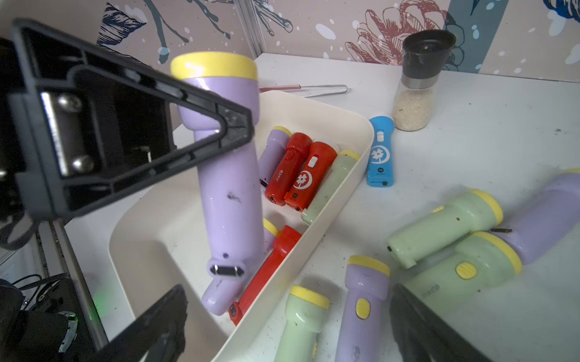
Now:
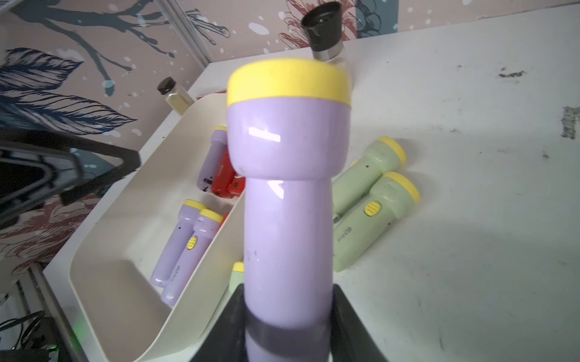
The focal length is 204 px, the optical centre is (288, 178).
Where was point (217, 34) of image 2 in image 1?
[278, 26]
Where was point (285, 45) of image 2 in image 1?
[348, 54]
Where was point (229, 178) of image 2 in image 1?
[286, 186]
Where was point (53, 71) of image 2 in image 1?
[116, 27]
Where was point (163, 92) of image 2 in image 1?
hidden
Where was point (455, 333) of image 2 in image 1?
out of view
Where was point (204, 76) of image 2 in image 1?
[257, 65]
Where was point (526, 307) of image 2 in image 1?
out of view
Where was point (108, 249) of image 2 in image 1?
[144, 227]
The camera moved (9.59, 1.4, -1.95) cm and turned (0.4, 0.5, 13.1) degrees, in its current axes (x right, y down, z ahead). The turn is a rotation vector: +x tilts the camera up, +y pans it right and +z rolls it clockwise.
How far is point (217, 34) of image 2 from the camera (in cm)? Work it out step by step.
Match in image 1: (278, 26)
Lens distortion: small, but non-square pixels can throw off triangulation
Depth by eye ≈ 66.2 cm
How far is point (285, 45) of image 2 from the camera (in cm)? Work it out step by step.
Match in image 1: (348, 54)
Lens distortion: small, but non-square pixels can throw off triangulation
Depth by eye ≈ 59.0 cm
